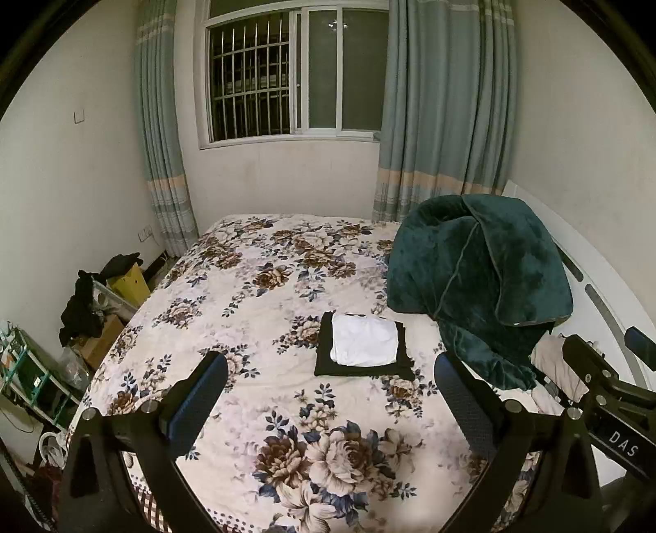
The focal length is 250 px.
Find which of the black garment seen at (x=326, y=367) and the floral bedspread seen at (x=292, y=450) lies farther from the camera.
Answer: black garment
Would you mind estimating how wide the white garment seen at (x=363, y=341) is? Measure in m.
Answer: 0.211
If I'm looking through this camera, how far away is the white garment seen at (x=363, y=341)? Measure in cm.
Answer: 77.5
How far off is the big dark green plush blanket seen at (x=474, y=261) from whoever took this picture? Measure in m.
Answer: 0.880
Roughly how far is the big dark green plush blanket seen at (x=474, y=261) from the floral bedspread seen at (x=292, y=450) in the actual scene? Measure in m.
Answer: 0.913
